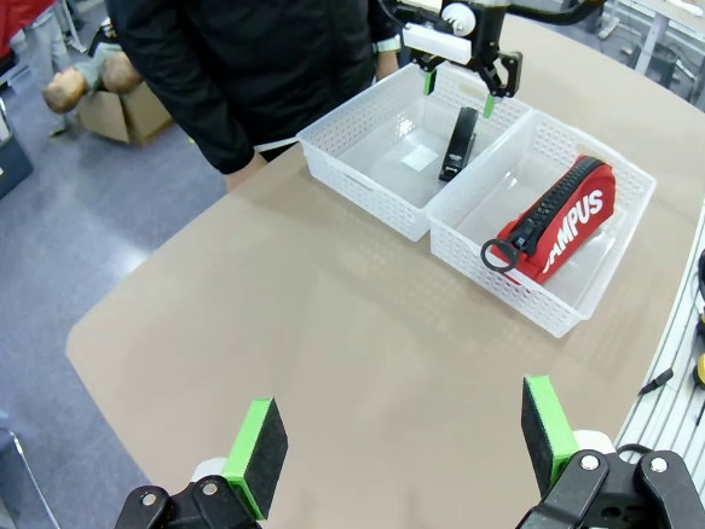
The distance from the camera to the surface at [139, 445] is 42.1 centimeters.
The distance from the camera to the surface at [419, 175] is 62.2 centimeters.
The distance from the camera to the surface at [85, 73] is 187.7 centimeters.
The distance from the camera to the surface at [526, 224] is 45.4 centimeters.
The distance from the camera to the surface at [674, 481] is 6.7 centimeters.
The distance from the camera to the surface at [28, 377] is 142.6 centimeters.
